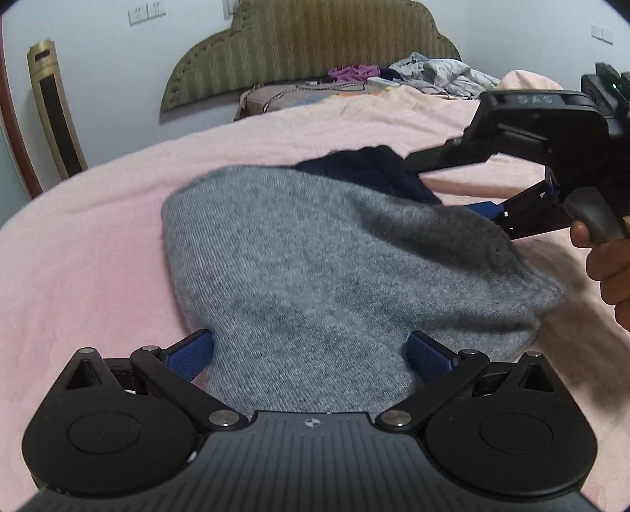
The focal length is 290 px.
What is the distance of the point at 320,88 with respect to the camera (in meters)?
1.033

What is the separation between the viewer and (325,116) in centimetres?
55.4

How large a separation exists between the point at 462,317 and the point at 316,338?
0.277ft

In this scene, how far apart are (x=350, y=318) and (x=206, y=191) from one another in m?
0.147

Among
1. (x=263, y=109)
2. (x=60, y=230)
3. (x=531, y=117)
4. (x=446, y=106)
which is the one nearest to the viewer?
(x=531, y=117)

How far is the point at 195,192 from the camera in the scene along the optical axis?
219 millimetres

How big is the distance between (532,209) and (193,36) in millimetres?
1425

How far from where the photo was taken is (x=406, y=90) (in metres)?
0.680

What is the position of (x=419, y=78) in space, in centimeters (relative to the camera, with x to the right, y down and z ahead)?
(49.2, -83.8, 107.3)

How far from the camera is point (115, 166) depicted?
47.3 centimetres

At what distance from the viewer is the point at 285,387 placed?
12.8 cm

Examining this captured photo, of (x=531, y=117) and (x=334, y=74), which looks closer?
(x=531, y=117)

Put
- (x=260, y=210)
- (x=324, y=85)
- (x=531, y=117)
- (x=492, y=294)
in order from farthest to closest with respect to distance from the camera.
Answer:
(x=324, y=85), (x=260, y=210), (x=492, y=294), (x=531, y=117)

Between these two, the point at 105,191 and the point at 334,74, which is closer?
the point at 105,191

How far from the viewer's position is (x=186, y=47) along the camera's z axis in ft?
3.161

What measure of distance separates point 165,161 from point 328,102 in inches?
16.85

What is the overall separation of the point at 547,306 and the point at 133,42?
4.975 ft

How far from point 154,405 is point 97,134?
56.82 inches

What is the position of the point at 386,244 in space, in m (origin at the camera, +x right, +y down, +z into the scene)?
(0.050, -0.012, 0.187)

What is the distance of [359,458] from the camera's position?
0.047m

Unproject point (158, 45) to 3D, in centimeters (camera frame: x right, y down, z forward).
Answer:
(-66.9, -95.9, 89.3)

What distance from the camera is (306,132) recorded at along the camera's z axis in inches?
18.24

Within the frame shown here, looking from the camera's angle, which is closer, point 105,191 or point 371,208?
point 371,208
